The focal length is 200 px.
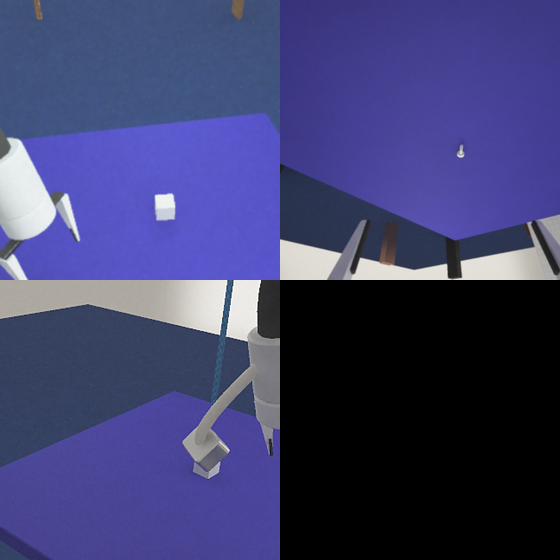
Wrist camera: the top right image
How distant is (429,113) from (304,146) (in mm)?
221

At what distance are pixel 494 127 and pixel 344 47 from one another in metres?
0.230

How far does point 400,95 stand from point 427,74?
48mm

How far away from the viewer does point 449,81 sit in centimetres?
25.3

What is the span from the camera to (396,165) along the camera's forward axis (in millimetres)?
387

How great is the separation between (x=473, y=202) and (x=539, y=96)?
0.317 meters

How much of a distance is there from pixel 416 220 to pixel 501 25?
52.3 cm

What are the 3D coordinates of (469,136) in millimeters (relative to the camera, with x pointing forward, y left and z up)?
(324, -81, 5)

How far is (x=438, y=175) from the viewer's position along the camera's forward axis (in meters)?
0.409

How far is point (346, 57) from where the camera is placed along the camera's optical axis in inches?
9.32

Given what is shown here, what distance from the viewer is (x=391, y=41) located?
8.68 inches

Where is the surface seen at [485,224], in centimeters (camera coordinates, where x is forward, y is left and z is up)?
(60.2, -20.1, -25.9)

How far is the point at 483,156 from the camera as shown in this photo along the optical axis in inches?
14.18

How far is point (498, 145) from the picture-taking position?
13.27 inches

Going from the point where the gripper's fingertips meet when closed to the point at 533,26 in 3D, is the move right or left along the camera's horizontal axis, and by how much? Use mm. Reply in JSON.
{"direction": "right", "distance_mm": 99}

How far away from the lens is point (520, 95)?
0.860ft

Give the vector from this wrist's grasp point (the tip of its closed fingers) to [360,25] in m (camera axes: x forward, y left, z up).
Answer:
(0.088, 0.079, 0.166)

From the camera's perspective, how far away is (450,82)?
0.253 m

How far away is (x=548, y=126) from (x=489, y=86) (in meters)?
0.129

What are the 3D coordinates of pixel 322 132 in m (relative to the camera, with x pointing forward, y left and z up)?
(0.327, 0.151, 0.012)
